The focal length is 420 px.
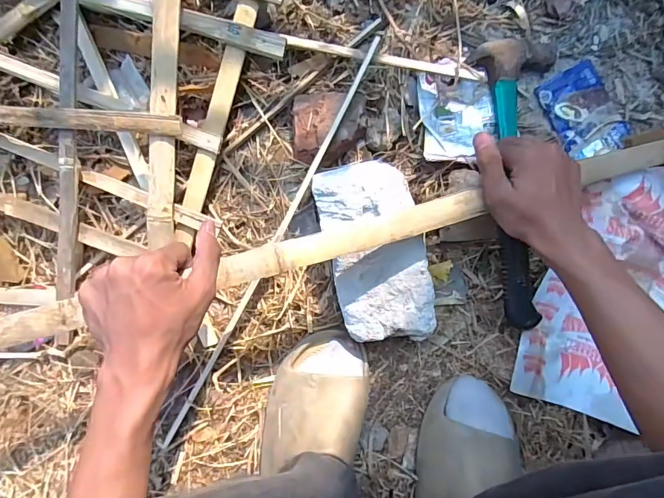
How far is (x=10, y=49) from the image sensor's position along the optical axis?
1.700ft

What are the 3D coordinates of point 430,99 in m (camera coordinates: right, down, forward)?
(0.115, -0.175, 0.489)

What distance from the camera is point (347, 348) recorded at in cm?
50.0

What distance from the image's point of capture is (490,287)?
1.650 feet

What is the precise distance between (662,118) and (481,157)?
284mm

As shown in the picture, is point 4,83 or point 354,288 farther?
point 4,83

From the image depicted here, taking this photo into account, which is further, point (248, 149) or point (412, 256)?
point (248, 149)

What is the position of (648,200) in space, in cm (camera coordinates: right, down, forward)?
(35.8, -5.5, 47.3)

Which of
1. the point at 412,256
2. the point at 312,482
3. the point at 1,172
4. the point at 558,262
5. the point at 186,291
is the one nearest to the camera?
the point at 312,482

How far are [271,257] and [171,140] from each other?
0.184 m

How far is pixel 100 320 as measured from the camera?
334 millimetres

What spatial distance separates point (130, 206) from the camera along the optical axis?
1.652ft

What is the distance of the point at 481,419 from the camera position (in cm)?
48.3

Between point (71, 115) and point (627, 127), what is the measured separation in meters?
0.637

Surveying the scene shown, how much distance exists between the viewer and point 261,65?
49.6 centimetres

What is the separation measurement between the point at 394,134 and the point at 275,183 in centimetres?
15.2

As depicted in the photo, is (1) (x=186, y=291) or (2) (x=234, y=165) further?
(2) (x=234, y=165)

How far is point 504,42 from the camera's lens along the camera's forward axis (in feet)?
1.595

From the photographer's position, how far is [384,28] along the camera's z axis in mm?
498

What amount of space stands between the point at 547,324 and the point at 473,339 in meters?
0.090

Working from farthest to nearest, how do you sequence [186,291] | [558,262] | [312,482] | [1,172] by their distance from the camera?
[1,172]
[558,262]
[186,291]
[312,482]

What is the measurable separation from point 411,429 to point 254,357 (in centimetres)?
21.1

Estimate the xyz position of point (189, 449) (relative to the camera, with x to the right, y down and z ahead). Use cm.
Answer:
(-16.6, 23.5, 48.8)
